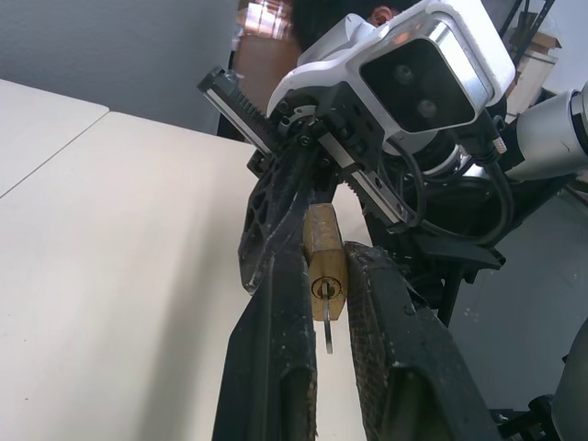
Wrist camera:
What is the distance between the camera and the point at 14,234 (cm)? 28.8 centimetres
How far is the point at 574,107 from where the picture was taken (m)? 0.272 metres
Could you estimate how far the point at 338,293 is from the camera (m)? 0.096 metres
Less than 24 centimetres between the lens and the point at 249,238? yep
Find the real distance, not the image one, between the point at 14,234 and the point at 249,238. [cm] 26.3 centimetres
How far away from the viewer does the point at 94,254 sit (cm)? 29.4 centimetres
